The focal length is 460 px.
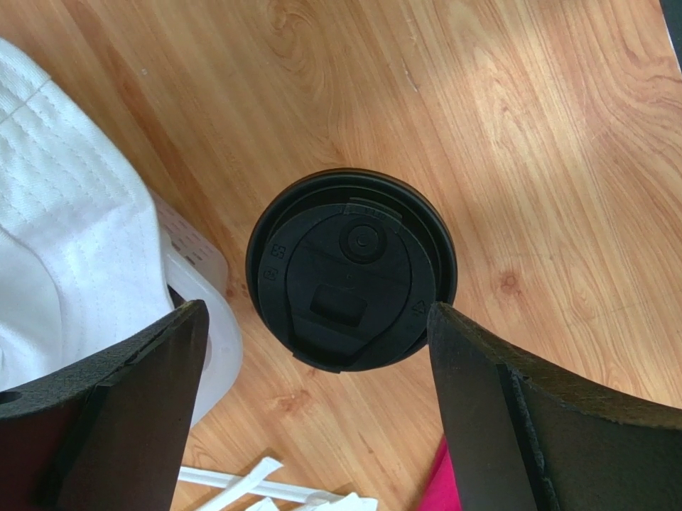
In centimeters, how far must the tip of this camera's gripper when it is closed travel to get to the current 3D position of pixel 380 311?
4.2

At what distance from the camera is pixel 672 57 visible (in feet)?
0.77

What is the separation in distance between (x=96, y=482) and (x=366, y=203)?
0.405ft

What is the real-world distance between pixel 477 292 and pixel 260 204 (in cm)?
14.4

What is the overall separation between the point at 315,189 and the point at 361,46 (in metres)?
0.11

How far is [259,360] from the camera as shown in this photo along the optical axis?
1.057 ft

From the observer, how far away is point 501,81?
0.808ft

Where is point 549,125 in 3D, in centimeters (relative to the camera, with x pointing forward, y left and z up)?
(25.1, -11.1, 7.0)

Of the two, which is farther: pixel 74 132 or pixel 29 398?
pixel 74 132

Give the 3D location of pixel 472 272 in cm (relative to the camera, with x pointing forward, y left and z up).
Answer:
(28.2, -7.9, -1.0)

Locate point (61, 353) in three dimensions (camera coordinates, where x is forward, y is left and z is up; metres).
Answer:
(0.188, 0.118, -0.042)

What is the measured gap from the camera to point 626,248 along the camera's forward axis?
267mm

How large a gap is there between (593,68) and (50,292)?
0.27 m

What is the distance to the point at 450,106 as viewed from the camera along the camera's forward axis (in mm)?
253

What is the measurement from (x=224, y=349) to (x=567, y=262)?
201mm

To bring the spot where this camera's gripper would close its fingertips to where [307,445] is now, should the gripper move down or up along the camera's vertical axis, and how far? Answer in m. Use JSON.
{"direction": "down", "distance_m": 0.122}

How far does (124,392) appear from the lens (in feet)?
0.28

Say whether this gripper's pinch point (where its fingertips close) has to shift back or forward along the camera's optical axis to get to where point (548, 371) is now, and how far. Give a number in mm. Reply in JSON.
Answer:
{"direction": "back", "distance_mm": 55}

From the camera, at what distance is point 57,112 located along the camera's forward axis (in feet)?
0.52

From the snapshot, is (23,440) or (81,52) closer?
(23,440)

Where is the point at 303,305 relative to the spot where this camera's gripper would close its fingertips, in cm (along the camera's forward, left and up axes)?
(3.8, 0.8, 0.0)

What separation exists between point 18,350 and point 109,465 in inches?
4.39

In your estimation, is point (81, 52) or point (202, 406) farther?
point (81, 52)

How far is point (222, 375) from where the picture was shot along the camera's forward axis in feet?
0.67

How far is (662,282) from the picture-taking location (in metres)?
0.27

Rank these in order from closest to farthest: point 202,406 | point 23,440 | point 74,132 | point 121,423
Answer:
1. point 23,440
2. point 121,423
3. point 74,132
4. point 202,406

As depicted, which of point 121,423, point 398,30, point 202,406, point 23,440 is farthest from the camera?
point 398,30
